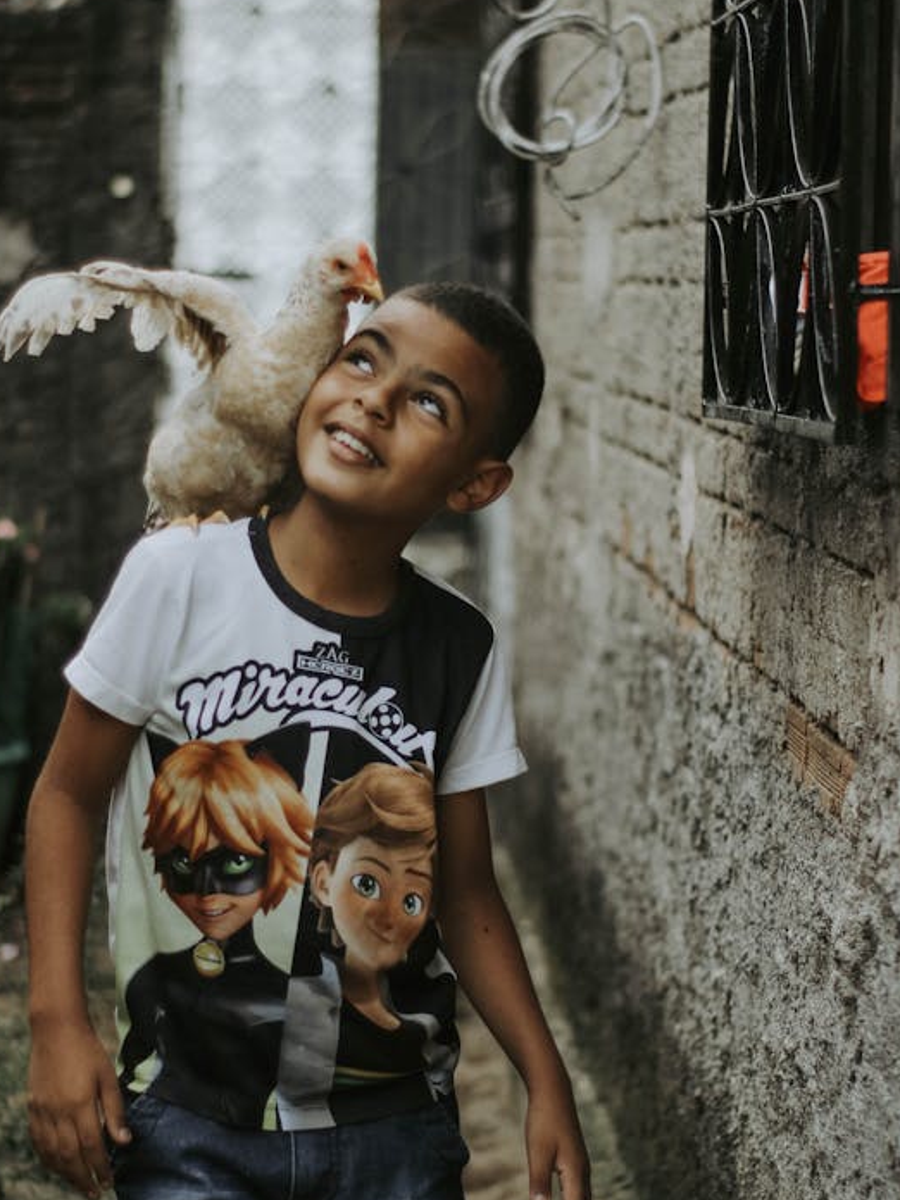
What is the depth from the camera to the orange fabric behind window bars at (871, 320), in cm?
189.3
